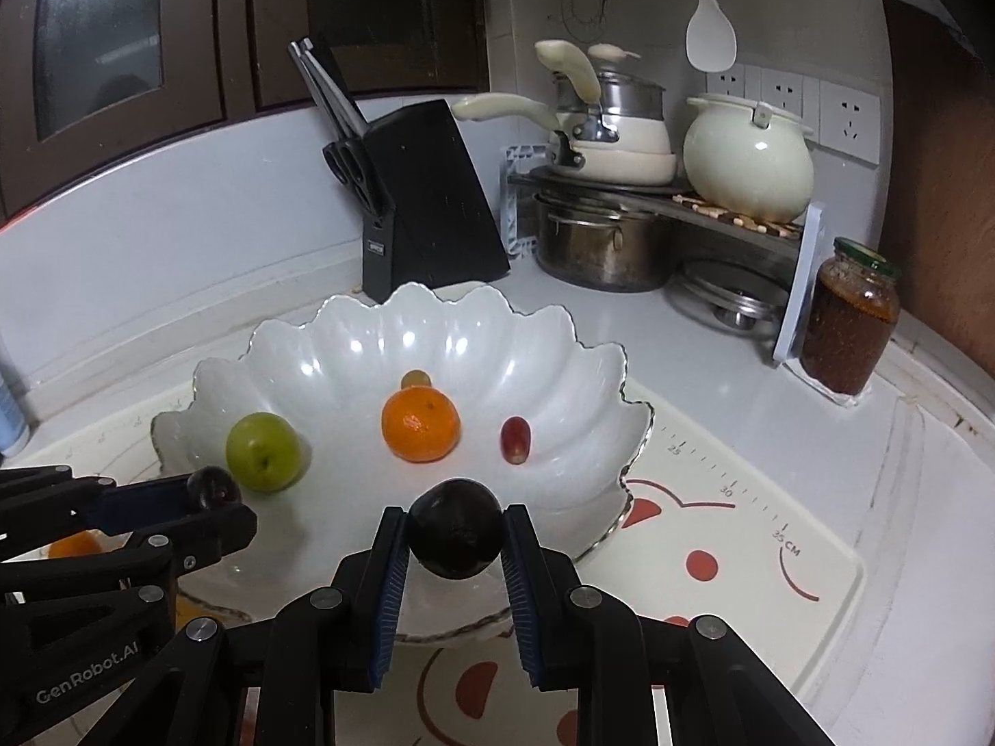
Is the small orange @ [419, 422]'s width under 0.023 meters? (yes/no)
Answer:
no
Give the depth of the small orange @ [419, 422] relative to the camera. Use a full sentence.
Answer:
The distance between the lens and the small orange @ [419, 422] is 0.245 meters.
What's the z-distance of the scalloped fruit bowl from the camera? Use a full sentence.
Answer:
The image puts the scalloped fruit bowl at a depth of 0.323 meters.
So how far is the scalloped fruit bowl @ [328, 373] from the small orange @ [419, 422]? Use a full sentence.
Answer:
A straight line from the scalloped fruit bowl @ [328, 373] to the small orange @ [419, 422] would be 0.116 meters long.
